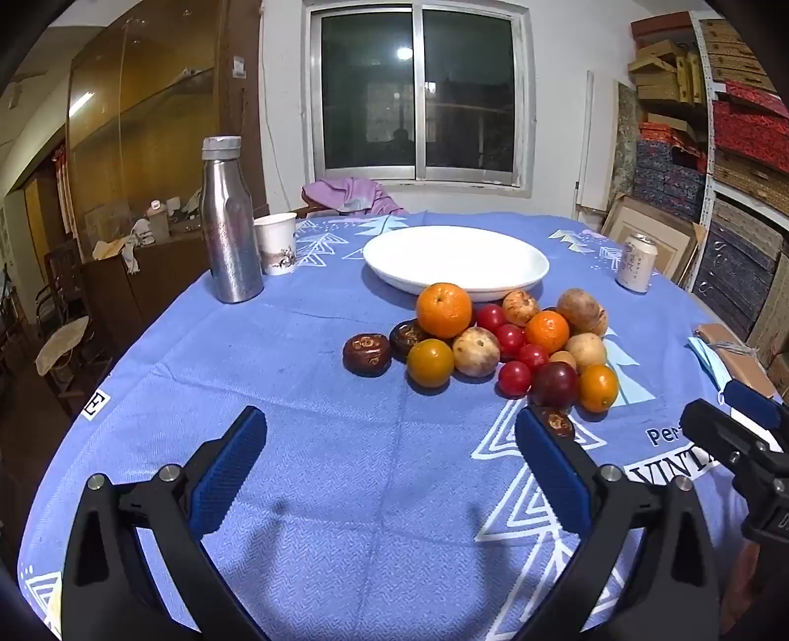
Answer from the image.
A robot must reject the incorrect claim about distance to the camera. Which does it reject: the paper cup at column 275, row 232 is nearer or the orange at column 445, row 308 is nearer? the paper cup is nearer
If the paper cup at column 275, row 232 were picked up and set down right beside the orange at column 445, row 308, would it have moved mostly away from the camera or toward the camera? toward the camera
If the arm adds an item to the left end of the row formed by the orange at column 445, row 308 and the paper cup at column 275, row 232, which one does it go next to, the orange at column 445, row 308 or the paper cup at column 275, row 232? the paper cup
